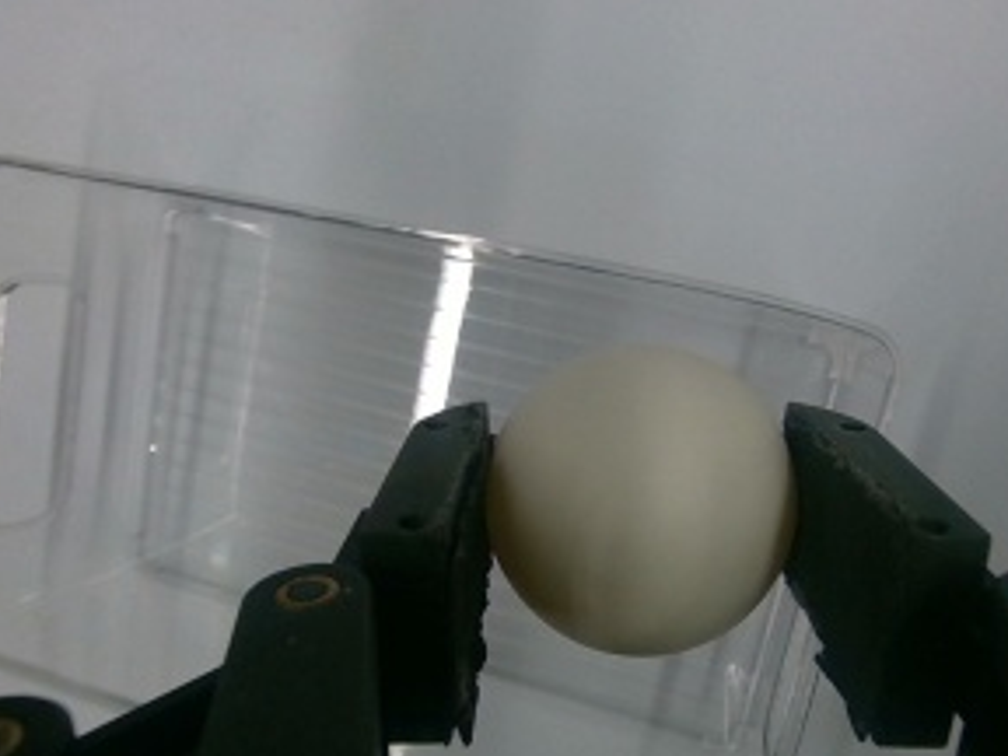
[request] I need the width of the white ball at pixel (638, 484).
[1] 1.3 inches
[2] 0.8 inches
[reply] 1
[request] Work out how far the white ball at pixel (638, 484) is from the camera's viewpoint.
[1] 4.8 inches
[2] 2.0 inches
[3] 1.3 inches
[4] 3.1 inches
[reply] 4
